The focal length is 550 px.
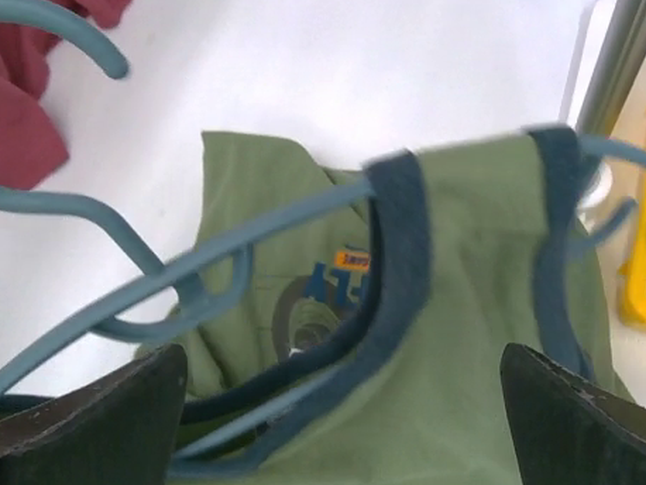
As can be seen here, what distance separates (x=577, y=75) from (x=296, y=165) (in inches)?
9.90

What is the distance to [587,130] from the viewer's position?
347 mm

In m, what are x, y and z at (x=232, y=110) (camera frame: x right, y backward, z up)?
(-0.082, -0.518, 0.119)

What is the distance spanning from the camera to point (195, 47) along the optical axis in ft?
1.829

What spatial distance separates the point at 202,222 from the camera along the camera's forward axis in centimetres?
43.2

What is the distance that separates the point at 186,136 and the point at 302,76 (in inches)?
4.68

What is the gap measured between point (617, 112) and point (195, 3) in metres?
0.429

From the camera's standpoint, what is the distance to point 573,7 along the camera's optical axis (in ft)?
1.673

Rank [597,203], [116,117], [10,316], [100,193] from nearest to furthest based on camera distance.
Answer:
[597,203] → [10,316] → [100,193] → [116,117]

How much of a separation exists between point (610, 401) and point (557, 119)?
418mm

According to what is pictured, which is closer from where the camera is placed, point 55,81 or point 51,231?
point 51,231

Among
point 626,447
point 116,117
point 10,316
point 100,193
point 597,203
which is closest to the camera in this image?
point 626,447

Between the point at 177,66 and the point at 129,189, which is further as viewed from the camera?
the point at 177,66

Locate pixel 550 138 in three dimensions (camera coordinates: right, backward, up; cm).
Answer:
(7.6, -18.2, 3.5)

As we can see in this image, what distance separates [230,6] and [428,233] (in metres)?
0.467

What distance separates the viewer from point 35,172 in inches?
20.30

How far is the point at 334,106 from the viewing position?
504mm

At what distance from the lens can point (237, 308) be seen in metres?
0.406

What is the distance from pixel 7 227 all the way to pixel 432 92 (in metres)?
0.395

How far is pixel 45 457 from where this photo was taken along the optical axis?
0.081 metres

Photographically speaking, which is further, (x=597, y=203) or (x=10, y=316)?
(x=10, y=316)

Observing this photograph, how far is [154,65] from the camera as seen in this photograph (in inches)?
21.89

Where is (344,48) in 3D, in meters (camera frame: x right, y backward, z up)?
(0.021, -0.529, 0.181)
